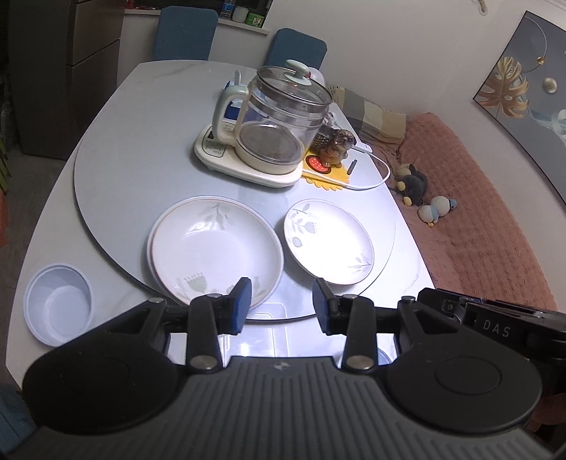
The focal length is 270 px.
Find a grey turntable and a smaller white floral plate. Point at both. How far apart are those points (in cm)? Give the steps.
Grey turntable: pixel (123, 170), depth ≈ 43.6 cm
Smaller white floral plate: pixel (328, 242), depth ≈ 50.3 cm
Gap in the image plane ≈ 41.5 cm
Depth gap = 50.3 - 43.6 = 6.7 cm
Total distance = √(gap in the image plane² + depth gap²) = √(41.5² + 6.7²) = 42.0 cm
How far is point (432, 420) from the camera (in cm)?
3.6
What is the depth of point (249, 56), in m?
1.49
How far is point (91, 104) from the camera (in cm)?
116.7
